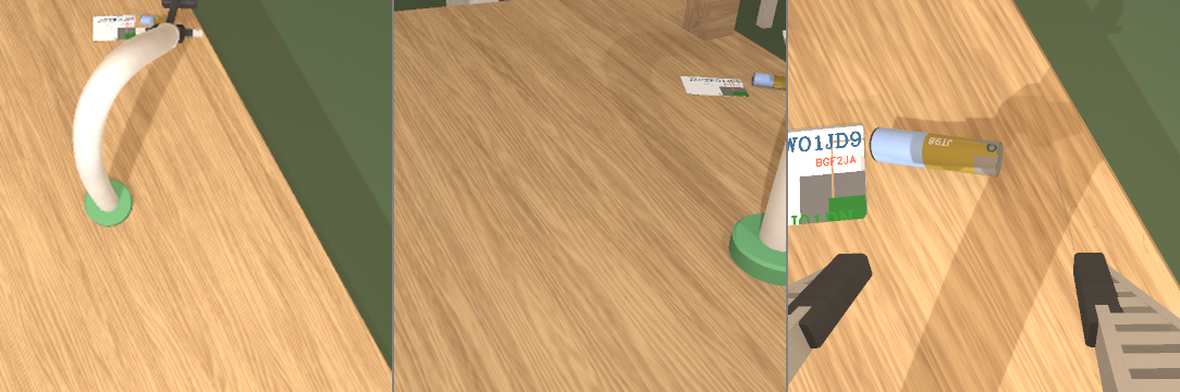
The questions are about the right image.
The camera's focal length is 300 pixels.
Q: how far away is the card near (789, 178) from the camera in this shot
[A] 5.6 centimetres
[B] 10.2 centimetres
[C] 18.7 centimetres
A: [C]
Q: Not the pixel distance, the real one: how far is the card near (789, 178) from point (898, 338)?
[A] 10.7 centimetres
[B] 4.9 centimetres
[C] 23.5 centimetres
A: [A]
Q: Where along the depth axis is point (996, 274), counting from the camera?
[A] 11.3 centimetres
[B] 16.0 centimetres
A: [B]
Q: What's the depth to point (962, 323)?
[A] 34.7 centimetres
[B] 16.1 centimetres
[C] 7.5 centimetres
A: [B]
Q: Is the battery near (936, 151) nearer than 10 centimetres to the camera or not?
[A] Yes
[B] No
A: [B]
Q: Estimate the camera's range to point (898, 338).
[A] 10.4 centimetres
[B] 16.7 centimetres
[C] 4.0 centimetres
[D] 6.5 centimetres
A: [B]
